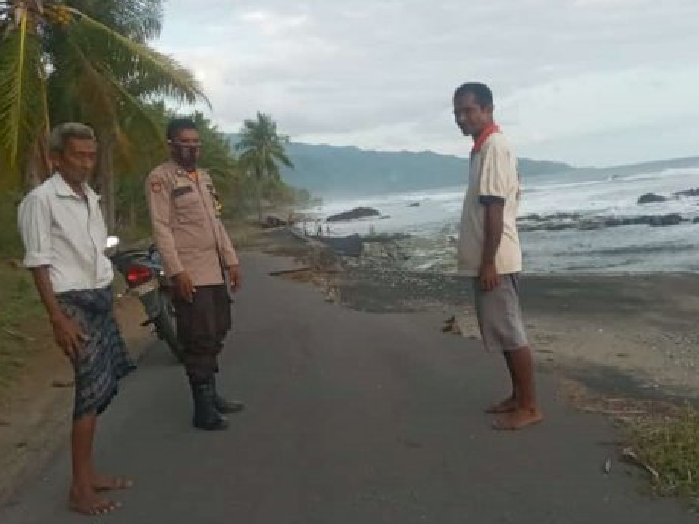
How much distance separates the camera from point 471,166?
465 cm

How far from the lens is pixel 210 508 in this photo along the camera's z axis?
4001 millimetres

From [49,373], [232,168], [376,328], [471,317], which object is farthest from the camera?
[232,168]

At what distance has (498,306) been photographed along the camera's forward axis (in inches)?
189

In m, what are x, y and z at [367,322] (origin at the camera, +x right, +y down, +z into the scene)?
(0.21, 0.67, 9.52)

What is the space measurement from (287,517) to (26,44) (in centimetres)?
1039

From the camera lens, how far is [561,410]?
525 centimetres

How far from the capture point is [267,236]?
3812 cm

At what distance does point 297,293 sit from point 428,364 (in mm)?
6592

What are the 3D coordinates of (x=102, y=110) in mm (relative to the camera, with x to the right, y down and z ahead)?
(-3842, -2372, 13506)

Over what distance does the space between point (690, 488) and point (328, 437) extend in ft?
6.67

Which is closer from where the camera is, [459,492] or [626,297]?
[459,492]

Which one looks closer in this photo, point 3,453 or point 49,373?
point 3,453

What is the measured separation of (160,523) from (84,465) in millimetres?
521

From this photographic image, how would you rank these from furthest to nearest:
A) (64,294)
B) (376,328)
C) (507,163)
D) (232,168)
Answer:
(232,168)
(376,328)
(507,163)
(64,294)

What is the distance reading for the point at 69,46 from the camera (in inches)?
545

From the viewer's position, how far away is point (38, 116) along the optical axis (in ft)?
40.8

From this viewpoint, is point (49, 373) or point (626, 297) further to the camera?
point (626, 297)

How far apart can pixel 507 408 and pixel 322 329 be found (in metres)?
4.05

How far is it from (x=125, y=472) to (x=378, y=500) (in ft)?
4.80

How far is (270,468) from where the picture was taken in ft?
14.7

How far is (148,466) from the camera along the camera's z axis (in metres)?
4.68

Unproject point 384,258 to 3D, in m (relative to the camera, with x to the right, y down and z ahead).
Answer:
(1.10, -0.12, 26.47)
